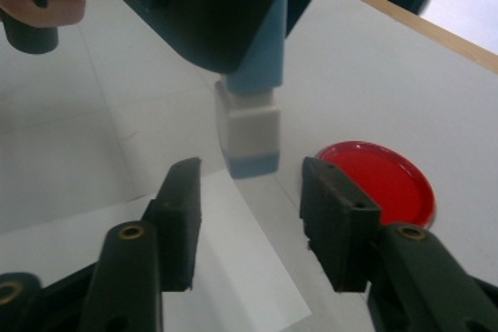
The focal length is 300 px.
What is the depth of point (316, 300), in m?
0.157
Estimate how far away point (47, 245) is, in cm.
17.0
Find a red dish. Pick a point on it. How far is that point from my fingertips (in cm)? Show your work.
Where the fingertips would meet: pixel (248, 183), depth ≈ 11.2 cm
Red dish: pixel (385, 174), depth ≈ 20.1 cm
Forward = object depth - fingertip depth = 20.1 - 11.2 = 8.9 cm
Right of the fingertips ≈ 9.9 cm
Down from the fingertips ≈ 0.0 cm
Distance = √(forward² + right² + down²) = √(8.9² + 9.9² + 0.0²) = 13.3 cm
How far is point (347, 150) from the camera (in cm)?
21.3
